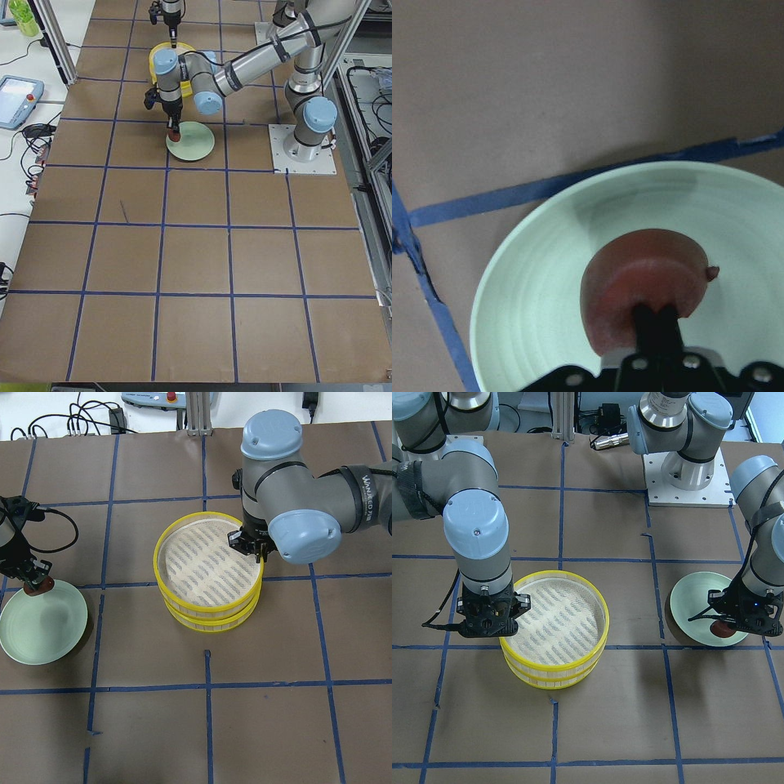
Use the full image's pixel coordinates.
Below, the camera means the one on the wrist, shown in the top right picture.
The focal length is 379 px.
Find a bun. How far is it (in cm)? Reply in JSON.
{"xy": [638, 273], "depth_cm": 15.2}
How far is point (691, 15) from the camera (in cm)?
16.9
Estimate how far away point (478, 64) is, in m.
0.176
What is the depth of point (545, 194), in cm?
19.5
